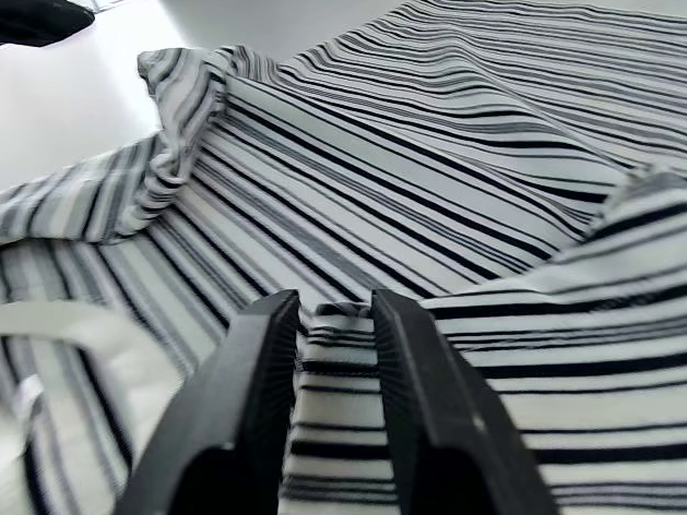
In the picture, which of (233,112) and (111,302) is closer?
(111,302)

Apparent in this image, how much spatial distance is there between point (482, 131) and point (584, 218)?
70mm

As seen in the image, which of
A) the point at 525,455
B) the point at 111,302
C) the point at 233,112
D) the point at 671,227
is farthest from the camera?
the point at 233,112

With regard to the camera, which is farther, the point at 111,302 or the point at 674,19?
the point at 674,19

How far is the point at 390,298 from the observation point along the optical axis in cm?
8.4

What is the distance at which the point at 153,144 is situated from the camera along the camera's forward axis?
0.610 ft

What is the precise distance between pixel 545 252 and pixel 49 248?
220 millimetres

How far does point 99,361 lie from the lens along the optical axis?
118mm

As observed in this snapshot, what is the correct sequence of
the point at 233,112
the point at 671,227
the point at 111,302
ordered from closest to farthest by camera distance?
the point at 671,227, the point at 111,302, the point at 233,112

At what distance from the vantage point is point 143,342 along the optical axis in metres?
0.121

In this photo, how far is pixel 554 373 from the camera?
88 mm

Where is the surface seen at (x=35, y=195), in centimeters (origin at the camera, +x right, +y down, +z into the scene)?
(-15.5, -3.1, 16.7)

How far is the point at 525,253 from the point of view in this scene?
0.400 ft

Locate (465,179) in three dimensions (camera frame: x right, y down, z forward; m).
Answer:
(0.055, -0.035, 0.152)

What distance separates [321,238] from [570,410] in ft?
0.339

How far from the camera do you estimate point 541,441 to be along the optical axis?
3.22 inches

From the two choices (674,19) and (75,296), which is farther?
(674,19)

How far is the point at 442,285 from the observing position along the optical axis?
118 millimetres

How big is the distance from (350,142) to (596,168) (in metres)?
0.111

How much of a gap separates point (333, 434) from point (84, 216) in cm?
16.2

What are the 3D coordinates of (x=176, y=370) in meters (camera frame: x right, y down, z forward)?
(-0.057, 0.039, 0.111)

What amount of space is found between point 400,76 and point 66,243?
0.217 meters

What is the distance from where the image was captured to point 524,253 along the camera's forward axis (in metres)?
0.122
